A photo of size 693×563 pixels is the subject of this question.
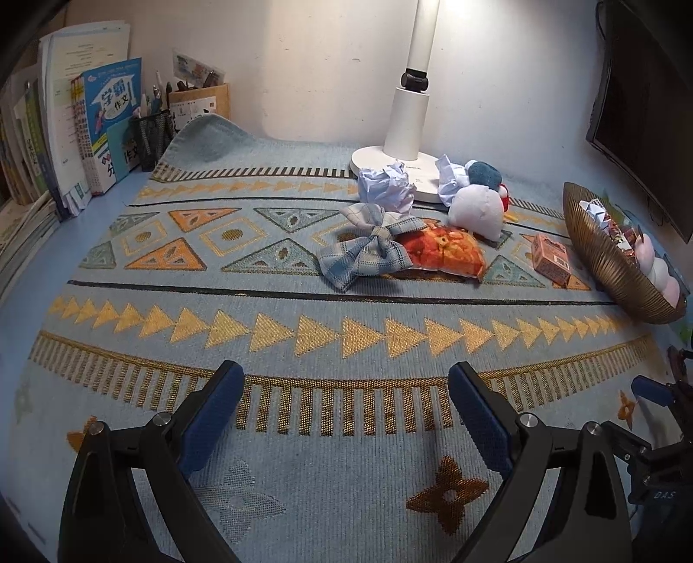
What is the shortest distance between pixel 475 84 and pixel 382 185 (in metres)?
0.310

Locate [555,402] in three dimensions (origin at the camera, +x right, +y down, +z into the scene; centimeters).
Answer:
(14.3, 7.6, 12.5)

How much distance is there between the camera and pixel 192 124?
26.3cm

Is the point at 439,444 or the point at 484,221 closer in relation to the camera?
the point at 439,444

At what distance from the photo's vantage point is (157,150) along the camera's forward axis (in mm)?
304

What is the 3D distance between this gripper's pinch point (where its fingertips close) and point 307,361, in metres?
0.022

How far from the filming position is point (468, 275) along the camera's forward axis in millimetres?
191

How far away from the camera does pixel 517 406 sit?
126 mm

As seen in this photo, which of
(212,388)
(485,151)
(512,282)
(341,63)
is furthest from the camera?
(485,151)

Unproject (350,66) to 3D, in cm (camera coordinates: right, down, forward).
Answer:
(1.0, -33.1, 29.4)

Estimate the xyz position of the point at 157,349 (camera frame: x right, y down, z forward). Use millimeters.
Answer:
(-113, 37, 131)

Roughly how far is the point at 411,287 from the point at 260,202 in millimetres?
170

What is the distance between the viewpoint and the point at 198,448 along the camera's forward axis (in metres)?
0.064

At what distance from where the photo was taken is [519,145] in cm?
36.2

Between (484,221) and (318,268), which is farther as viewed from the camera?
(484,221)

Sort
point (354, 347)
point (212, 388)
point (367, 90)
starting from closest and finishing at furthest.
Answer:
point (212, 388)
point (354, 347)
point (367, 90)

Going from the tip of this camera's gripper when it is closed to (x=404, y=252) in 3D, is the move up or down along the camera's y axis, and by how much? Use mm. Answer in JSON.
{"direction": "up", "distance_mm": 59}

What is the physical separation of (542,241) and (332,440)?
10.89 inches

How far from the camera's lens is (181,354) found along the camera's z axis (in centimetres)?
13.2

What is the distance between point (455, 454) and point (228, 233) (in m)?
0.228

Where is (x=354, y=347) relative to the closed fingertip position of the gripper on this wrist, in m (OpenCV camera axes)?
(0.006, -0.002, 0.018)

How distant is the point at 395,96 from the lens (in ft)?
0.898

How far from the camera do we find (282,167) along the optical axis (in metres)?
0.312

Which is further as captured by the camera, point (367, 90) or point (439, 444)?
point (367, 90)

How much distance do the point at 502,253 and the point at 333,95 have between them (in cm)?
32.7

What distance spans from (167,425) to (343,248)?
150 millimetres

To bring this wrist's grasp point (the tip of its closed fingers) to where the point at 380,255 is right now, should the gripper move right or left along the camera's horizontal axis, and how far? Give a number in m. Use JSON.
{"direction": "right", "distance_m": 0.024}
